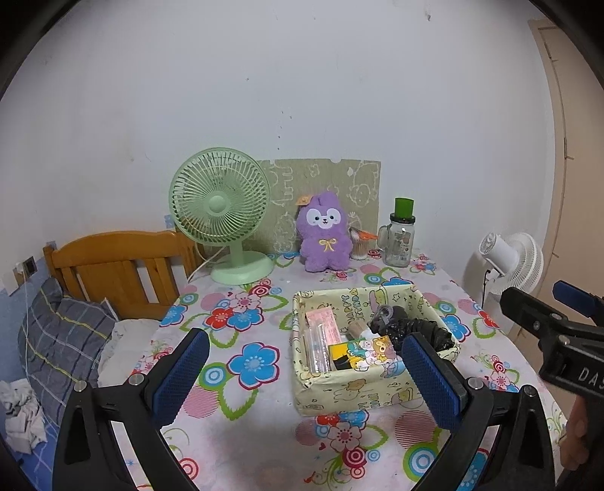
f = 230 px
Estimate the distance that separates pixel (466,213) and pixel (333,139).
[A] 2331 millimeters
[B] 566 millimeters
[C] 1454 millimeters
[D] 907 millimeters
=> B
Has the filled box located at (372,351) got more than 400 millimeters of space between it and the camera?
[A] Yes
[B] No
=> B
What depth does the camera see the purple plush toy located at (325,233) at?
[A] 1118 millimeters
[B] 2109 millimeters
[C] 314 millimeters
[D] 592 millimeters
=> D
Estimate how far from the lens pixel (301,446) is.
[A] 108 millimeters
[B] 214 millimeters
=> B
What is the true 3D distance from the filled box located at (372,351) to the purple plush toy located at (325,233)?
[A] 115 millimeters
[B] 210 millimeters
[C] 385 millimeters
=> C
